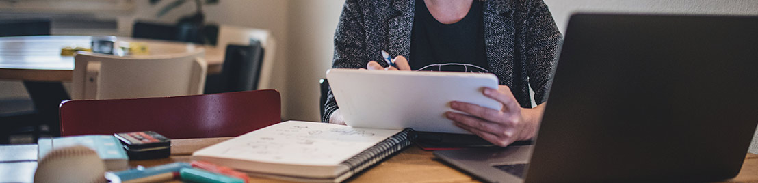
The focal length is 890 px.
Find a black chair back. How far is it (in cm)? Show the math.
Position in the image: (176, 33)
Edges: (132, 29), (217, 35)
Size in the image = √((217 - 132)² + (35 - 29)²) = 85 px
Real size ≈ 40.3 cm
Depth = focal length · real size / size in the image = 890 · 40.3 / 85 = 422.0 cm
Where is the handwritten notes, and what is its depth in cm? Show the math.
Position in the image: (299, 143)
Edges: (194, 154), (399, 132)
Size in the image = √((399 - 194)² + (154 - 132)²) = 206 px
Real size ≈ 27.2 cm
Depth = focal length · real size / size in the image = 890 · 27.2 / 206 = 117.5 cm
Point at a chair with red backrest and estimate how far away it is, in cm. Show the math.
Position in the image: (175, 114)
Edges: (61, 119), (280, 111)
Size in the image = √((280 - 61)² + (119 - 111)²) = 219 px
Real size ≈ 35.8 cm
Depth = focal length · real size / size in the image = 890 · 35.8 / 219 = 145.5 cm
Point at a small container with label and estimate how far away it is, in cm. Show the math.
Position in the image: (145, 145)
Edges: (113, 134), (170, 149)
Size in the image = √((170 - 113)² + (149 - 134)²) = 59 px
Real size ≈ 7.9 cm
Depth = focal length · real size / size in the image = 890 · 7.9 / 59 = 119.2 cm
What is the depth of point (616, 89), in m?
0.99
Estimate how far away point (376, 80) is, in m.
1.17
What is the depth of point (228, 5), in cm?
479.6
